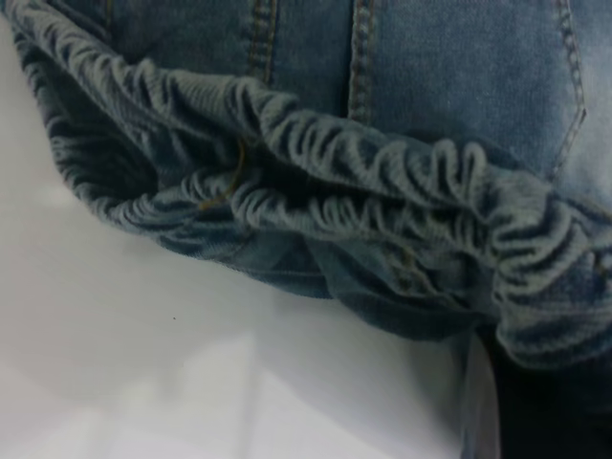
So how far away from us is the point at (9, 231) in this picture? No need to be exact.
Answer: About 16 cm
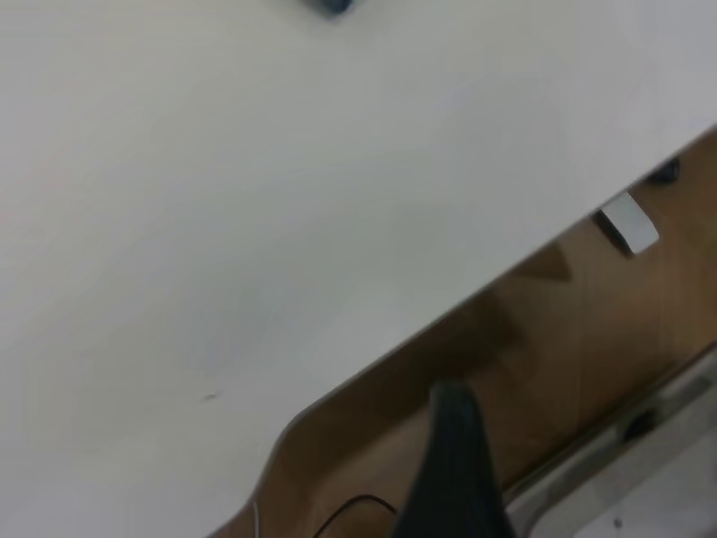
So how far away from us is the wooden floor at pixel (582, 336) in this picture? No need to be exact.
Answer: About 106 cm
